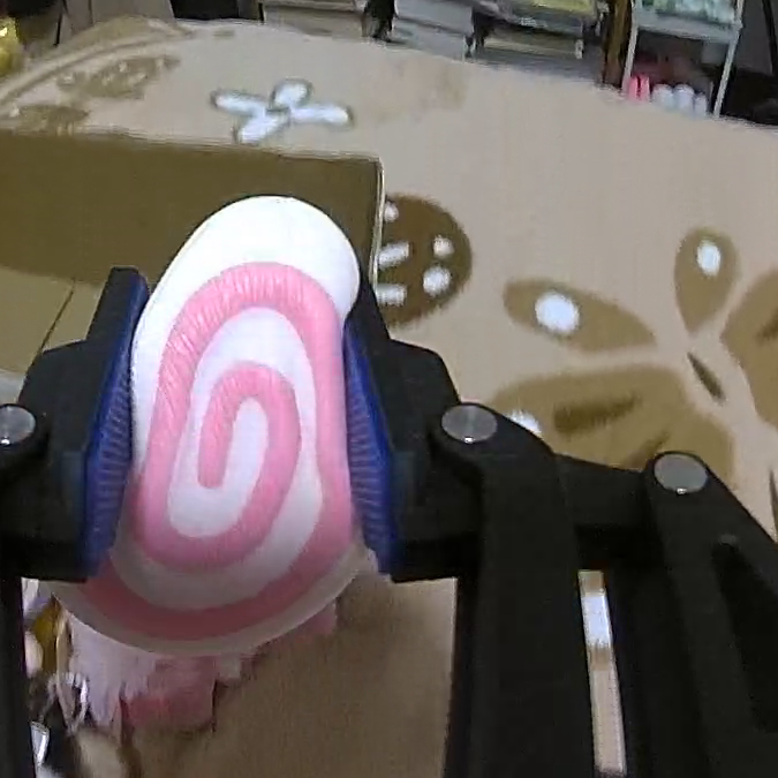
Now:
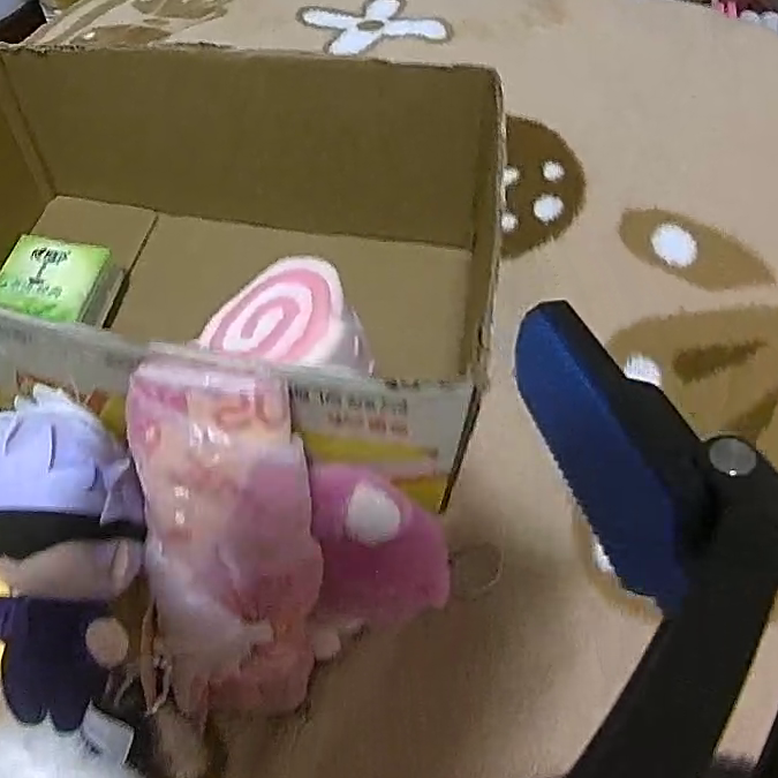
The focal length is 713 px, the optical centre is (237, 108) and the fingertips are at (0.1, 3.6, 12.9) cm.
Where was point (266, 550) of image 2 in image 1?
[164, 575]
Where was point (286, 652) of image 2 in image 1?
[189, 671]
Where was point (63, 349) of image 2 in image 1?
out of view
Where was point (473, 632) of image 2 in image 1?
[368, 658]
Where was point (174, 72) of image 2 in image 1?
[91, 155]
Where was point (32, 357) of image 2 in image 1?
out of view
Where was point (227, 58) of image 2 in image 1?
[139, 145]
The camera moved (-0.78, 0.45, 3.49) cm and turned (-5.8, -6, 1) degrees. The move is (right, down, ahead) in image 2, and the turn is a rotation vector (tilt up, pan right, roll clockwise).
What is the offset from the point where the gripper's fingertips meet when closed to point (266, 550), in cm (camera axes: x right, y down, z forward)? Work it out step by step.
In image 1: (164, 575)
Lens distortion: too large to triangulate
Depth ≈ 16.9 cm
Right of the camera ≈ 0.8 cm
Down from the camera ≈ 12.2 cm
Offset = (right, down, depth) - fingertips = (0.8, 12.2, 16.9) - (0.1, 3.6, 12.9) = (0.7, 8.6, 4.0) cm
Is that point where the fingertips would close? no
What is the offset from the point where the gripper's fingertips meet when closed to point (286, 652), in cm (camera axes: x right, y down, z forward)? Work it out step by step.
In image 1: (189, 671)
Lens distortion: too large to triangulate
Depth ≈ 17.4 cm
Right of the camera ≈ 1.5 cm
Down from the camera ≈ 17.0 cm
Offset = (right, down, depth) - fingertips = (1.5, 17.0, 17.4) - (0.1, 3.6, 12.9) = (1.4, 13.4, 4.5) cm
Is that point where the fingertips would close? no
